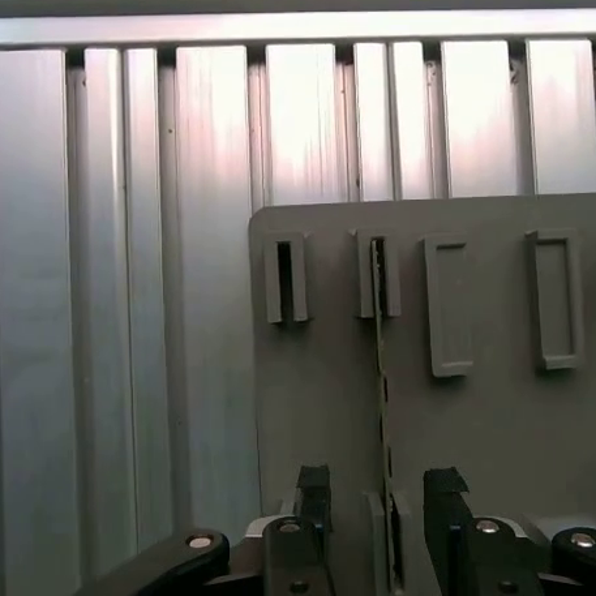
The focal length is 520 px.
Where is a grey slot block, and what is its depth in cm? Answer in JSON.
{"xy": [551, 247], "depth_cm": 21.6}
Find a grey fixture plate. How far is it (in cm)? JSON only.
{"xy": [553, 367], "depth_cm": 21.2}
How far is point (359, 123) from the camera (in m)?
0.232
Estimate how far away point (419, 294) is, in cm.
21.9
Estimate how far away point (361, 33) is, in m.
0.232
